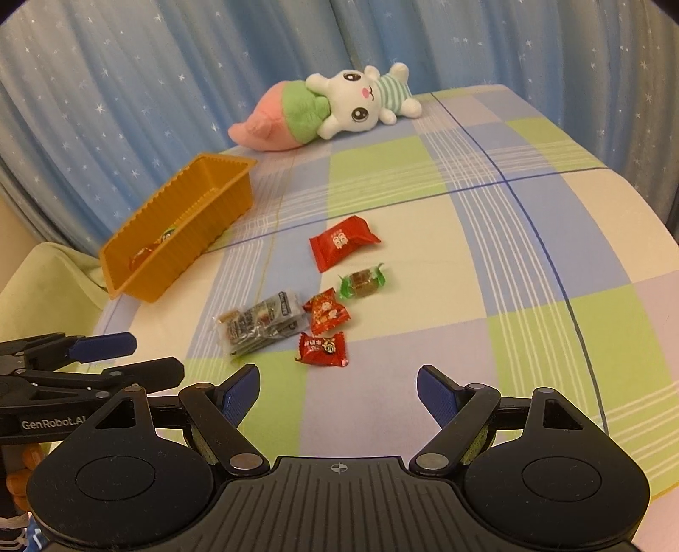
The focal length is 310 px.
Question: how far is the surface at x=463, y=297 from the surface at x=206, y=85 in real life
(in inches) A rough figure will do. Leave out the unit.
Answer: 31

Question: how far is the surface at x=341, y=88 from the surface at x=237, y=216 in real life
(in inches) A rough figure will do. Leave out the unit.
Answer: 11

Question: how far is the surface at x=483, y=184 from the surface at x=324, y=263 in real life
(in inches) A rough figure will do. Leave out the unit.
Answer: 8

